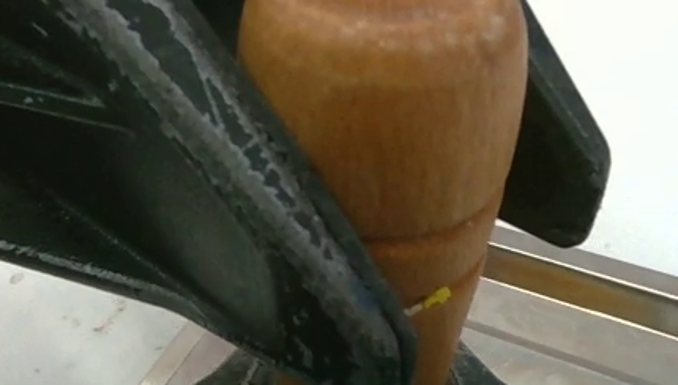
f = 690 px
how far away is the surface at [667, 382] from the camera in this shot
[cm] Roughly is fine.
23 centimeters
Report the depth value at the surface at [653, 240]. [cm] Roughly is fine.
27 centimeters
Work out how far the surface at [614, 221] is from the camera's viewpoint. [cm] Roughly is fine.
28 centimeters
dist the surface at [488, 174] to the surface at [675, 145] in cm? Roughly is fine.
28 centimeters
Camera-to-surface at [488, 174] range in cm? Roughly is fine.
6 centimeters
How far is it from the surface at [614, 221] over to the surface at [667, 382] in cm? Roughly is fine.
8 centimeters
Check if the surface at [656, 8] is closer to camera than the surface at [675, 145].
no
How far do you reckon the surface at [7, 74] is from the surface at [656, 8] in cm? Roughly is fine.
39 centimeters
